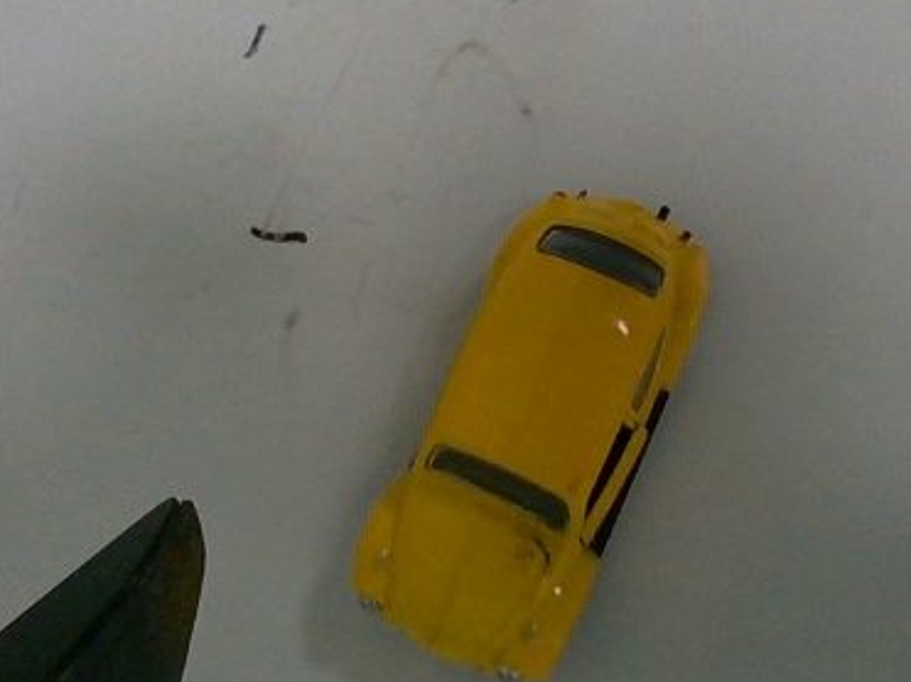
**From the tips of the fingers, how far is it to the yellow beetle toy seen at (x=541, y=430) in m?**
The fingertips are 0.07 metres from the yellow beetle toy seen at (x=541, y=430).

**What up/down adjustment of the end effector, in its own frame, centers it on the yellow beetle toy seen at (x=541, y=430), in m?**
In the gripper's frame, the vertical correction needed to align with the yellow beetle toy seen at (x=541, y=430) is 0.04 metres down.

